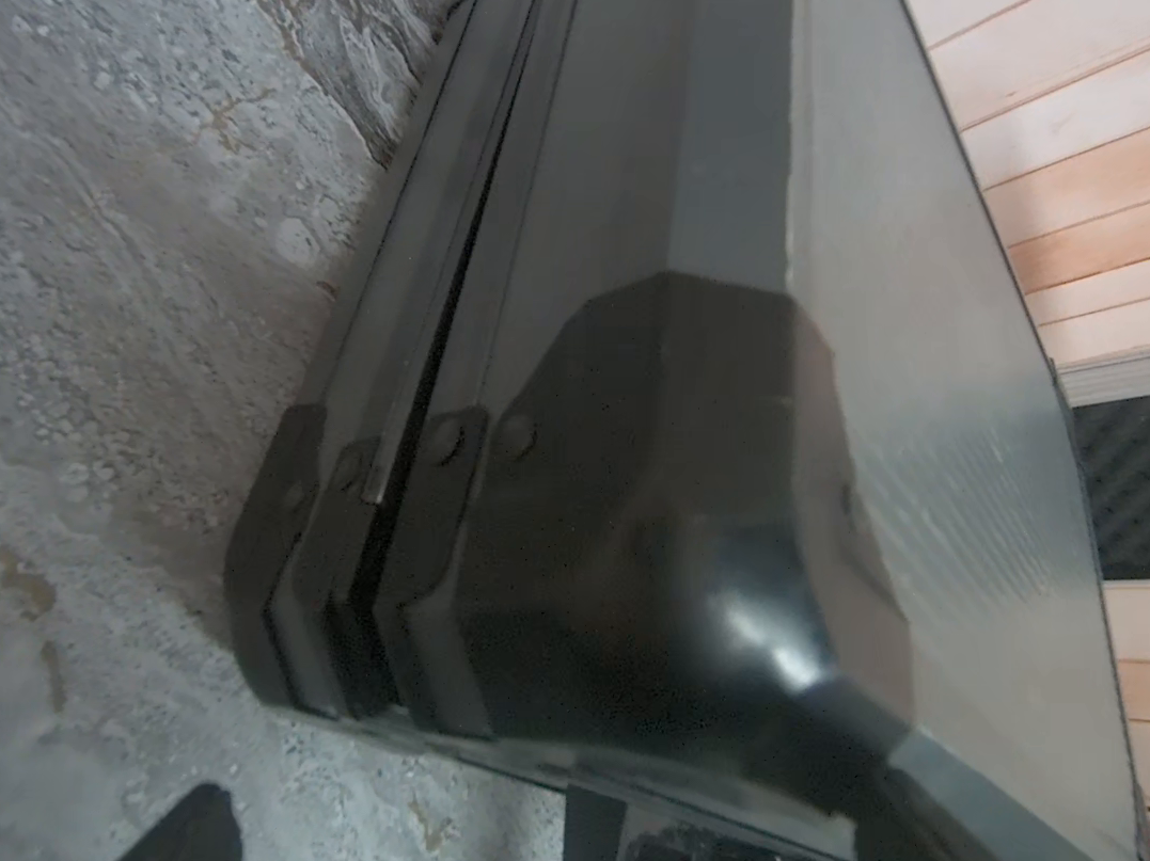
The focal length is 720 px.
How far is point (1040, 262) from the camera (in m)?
0.63
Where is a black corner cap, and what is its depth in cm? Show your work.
Location: (285, 485)
Opposite edges: (253, 690), (283, 414)
Apparent size = √((283 − 253)² + (690 − 414)²) = 278 px
True size ≈ 4.6 cm
Distance = focal length × true size ÷ apparent size = 720 × 4.6 ÷ 278 = 11.9 cm
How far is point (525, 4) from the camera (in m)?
0.16
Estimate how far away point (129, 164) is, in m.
0.14
